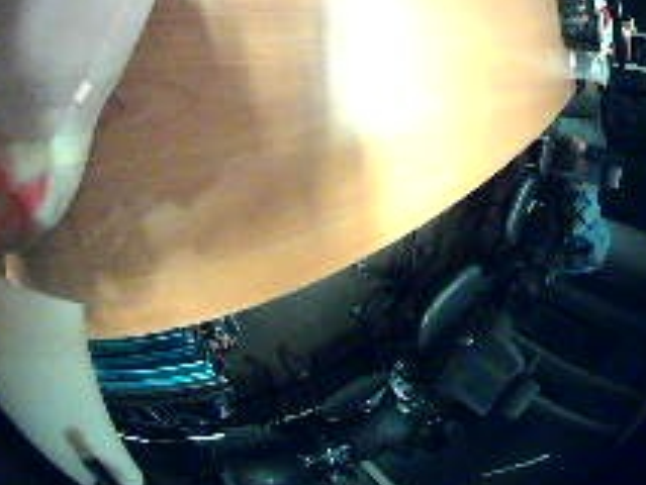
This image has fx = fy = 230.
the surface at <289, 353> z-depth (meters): 1.648
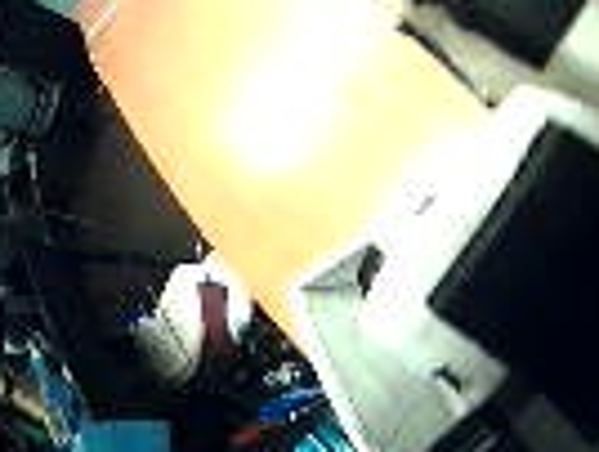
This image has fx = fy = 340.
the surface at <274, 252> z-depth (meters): 0.434
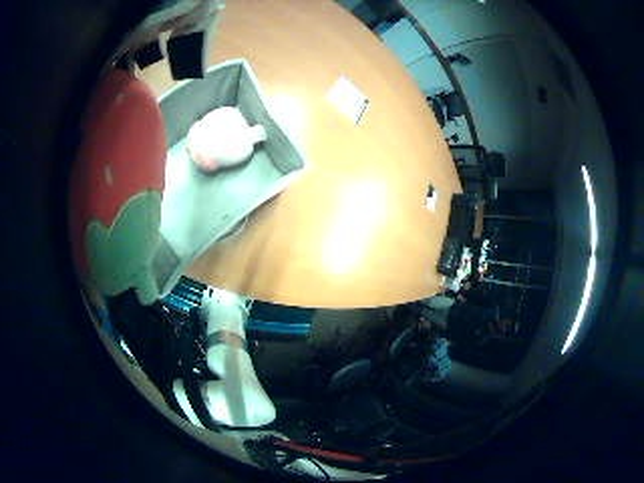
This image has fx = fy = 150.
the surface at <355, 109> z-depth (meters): 0.497
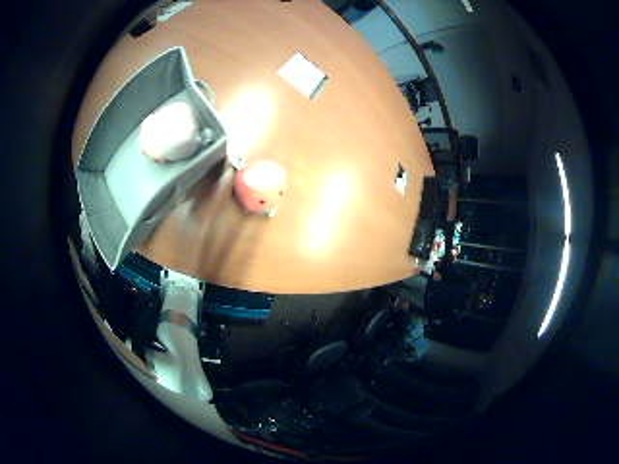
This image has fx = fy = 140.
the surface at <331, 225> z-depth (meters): 0.524
